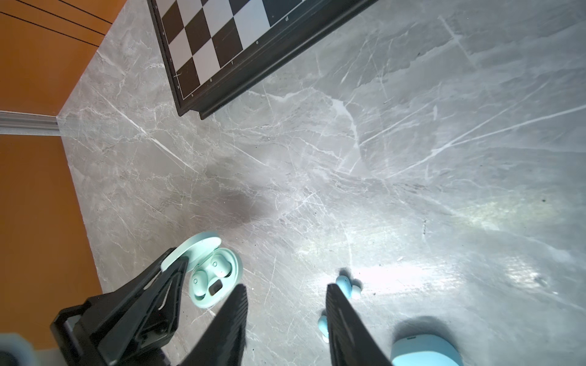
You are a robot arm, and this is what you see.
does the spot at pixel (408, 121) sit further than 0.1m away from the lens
Yes
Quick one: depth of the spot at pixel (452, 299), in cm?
18.2cm
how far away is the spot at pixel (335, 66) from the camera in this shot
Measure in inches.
8.2in
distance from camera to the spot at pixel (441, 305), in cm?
18.7cm
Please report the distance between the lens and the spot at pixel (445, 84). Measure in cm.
16.9cm
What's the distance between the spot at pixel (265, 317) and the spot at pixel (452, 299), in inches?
8.7in
